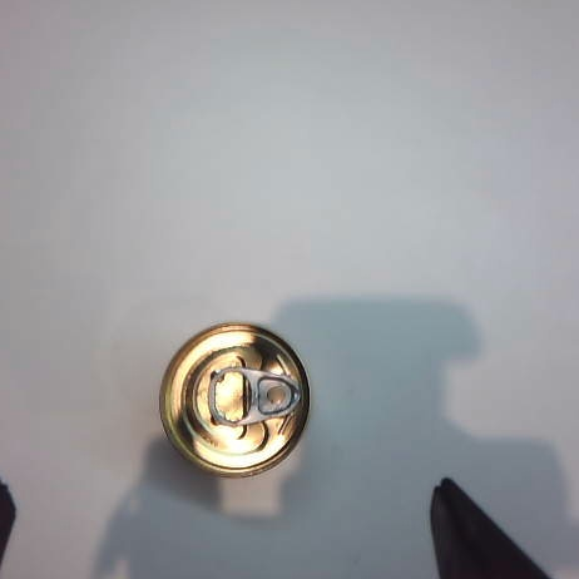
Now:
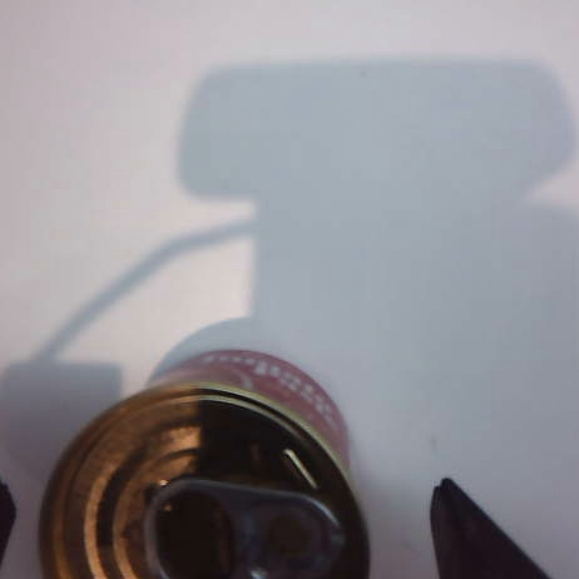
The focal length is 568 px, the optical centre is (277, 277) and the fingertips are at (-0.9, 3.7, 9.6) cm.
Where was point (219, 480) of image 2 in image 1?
[247, 369]
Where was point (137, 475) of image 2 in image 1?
[208, 365]
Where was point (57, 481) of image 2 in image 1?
[170, 367]
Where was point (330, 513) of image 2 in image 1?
[295, 384]
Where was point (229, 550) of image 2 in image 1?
[248, 402]
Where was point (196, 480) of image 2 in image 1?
[236, 368]
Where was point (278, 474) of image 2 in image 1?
[273, 368]
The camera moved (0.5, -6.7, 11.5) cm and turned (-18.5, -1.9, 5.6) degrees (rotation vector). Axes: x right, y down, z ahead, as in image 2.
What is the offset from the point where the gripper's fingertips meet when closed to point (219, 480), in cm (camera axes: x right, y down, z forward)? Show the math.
In image 1: (247, 369)
Lens distortion: small
Corrected for the turn = (247, 369) rotated by (18.5, 1.9, -5.6) degrees = (266, 186)
Disparity in y = 186 − 480 = -294 px
Pixels from centre = 186 − 277 = -91 px
Depth = (focal length × move down − pixels from centre × move ahead) / disparity = (568 × (-6.7) − (-91) × 11.5) / (-294) = (-3805.6 − (-1046.5)) / (-294) = -2759.1 / (-294) = 9.4 cm
Right of the camera = (x − centre x) × depth / focal length = (219 − 277) × 9.4 / 568 = -1.0 cm
Down from the camera = (y − centre y) × depth / focal length = (480 − 277) × 9.4 / 568 = 3.4 cm
Offset = (right, down, depth) − fingertips = (-1.0, 3.4, 9.4) − (-0.9, 3.7, 9.6) = (-0.1, -0.3, -0.2) cm
If I closed now, would that point be between the fingertips? yes
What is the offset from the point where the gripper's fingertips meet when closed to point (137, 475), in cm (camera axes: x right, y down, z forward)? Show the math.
In image 1: (208, 365)
Lens distortion: small
Corrected for the turn = (208, 365) rotated by (18.5, 1.9, -5.6) degrees = (227, 186)
Disparity in y = 186 − 475 = -289 px
Pixels from centre = 186 − 277 = -91 px
Depth = (focal length × move down − pixels from centre × move ahead) / disparity = (568 × (-6.7) − (-91) × 11.5) / (-289) = (-3805.6 − (-1046.5)) / (-289) = -2759.1 / (-289) = 9.5 cm
Right of the camera = (x − centre x) × depth / focal length = (137 − 277) × 9.5 / 568 = -2.3 cm
Down from the camera = (y − centre y) × depth / focal length = (475 − 277) × 9.5 / 568 = 3.3 cm
Offset = (right, down, depth) − fingertips = (-2.3, 3.3, 9.5) − (-0.9, 3.7, 9.6) = (-1.4, -0.4, -0.1) cm
If I closed now, would that point be between the fingertips? yes
